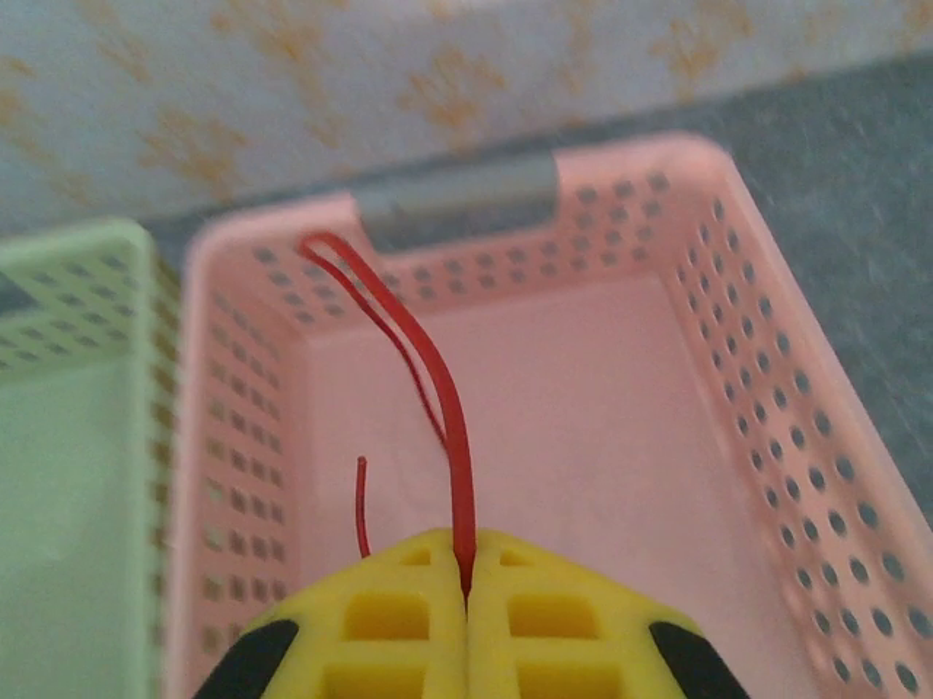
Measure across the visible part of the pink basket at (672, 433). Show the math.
Real size: about 21.6 cm
Opposite edges: (180, 417), (866, 416)
Size in pixels = sqrt((866 - 180)^2 + (417 - 416)^2) = 686 px
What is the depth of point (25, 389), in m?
0.28
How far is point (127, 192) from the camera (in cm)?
32.1
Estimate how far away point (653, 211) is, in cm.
24.3
